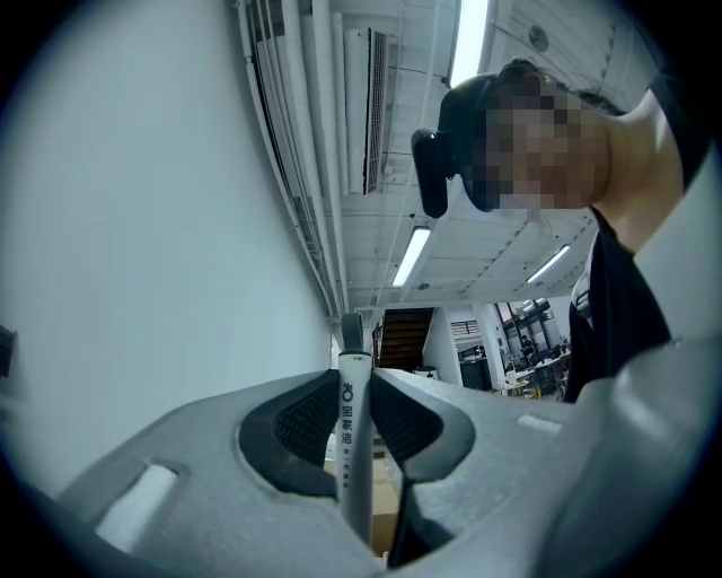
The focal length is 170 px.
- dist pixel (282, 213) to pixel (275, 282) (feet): 2.2
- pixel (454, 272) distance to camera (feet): 10.1
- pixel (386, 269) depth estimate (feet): 8.5
